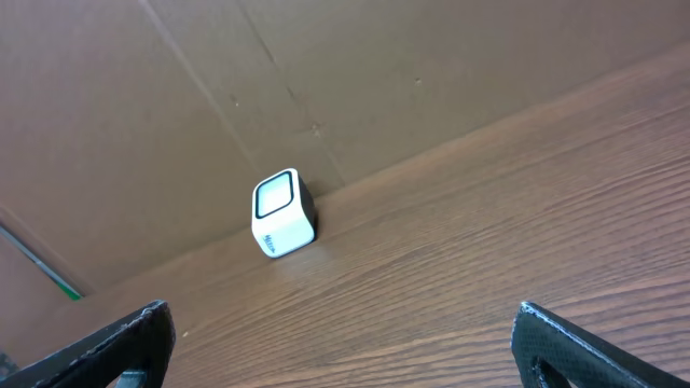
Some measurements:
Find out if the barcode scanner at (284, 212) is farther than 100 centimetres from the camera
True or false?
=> false
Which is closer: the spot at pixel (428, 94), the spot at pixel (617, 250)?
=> the spot at pixel (617, 250)
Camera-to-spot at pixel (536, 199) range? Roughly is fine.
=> approximately 38 centimetres
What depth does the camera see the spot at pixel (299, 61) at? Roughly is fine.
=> approximately 58 centimetres
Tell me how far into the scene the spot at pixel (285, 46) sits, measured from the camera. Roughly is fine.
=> approximately 57 centimetres
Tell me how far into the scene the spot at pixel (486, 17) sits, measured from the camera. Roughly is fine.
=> approximately 51 centimetres
